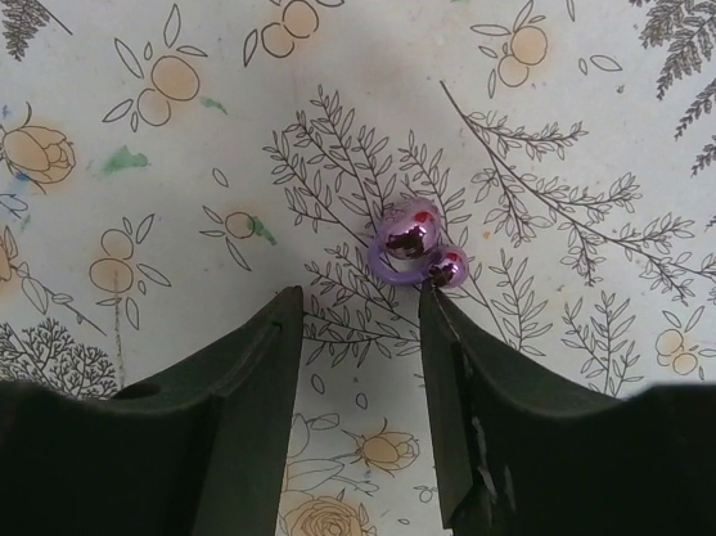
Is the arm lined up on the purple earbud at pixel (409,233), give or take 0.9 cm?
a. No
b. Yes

a. No

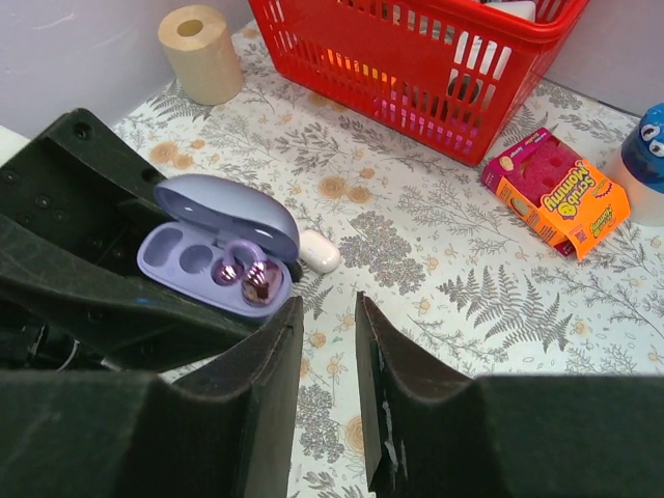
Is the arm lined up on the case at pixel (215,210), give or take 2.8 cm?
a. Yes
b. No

b. No

